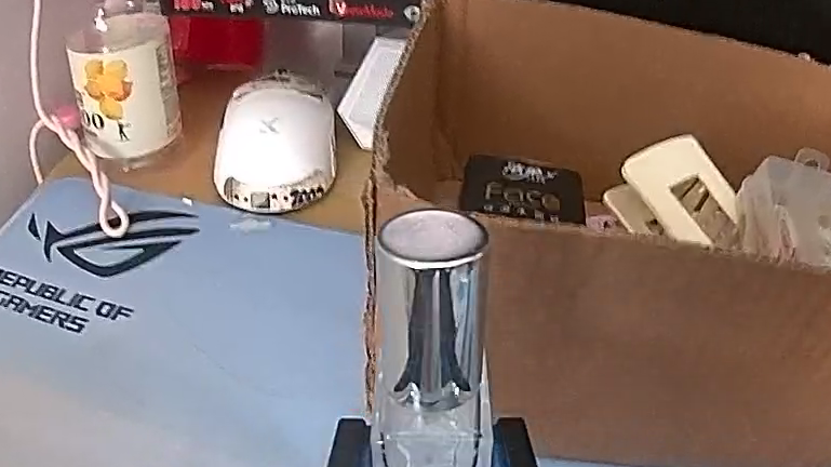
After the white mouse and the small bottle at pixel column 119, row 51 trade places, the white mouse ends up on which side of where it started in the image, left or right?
left

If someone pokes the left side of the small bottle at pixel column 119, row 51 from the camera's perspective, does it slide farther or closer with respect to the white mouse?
closer

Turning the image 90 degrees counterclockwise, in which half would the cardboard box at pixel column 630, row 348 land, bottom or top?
top

